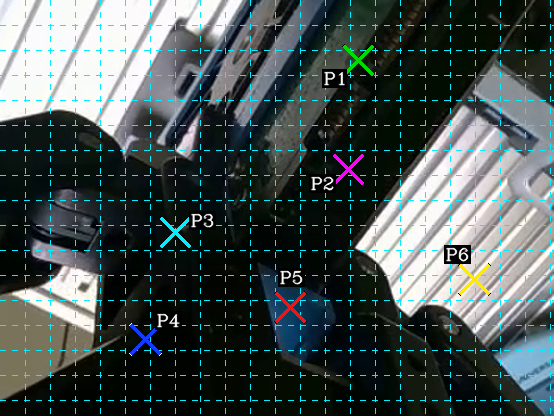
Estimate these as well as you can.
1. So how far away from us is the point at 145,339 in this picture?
~8.5 centimeters
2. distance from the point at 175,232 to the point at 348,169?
~3.7 centimeters
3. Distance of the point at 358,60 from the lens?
~11.4 centimeters
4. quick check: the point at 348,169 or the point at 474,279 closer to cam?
The point at 348,169
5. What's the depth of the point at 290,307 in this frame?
~11.8 centimeters
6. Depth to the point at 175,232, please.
~10.0 centimeters
